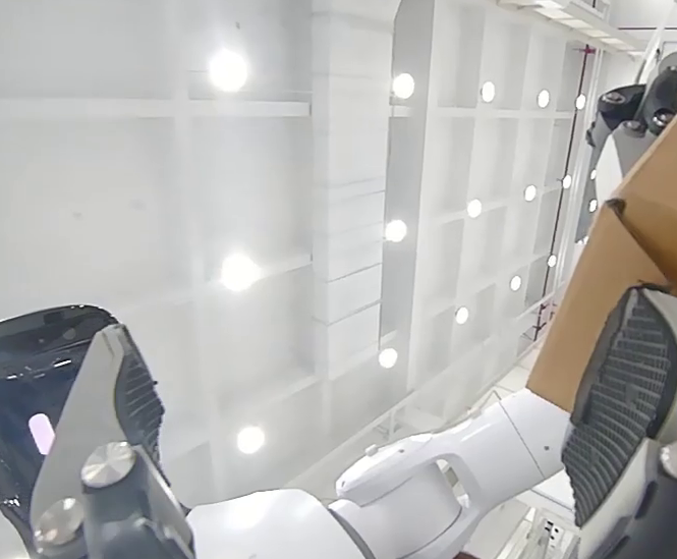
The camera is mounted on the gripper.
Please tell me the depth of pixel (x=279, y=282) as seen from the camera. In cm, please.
458.2 centimeters
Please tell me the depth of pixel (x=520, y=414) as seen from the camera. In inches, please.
18.5 inches
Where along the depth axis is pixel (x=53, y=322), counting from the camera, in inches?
19.2 inches
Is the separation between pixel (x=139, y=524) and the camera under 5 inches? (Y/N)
Y
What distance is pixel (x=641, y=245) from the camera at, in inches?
3.7 inches
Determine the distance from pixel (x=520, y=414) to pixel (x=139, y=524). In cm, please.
46.4 centimeters
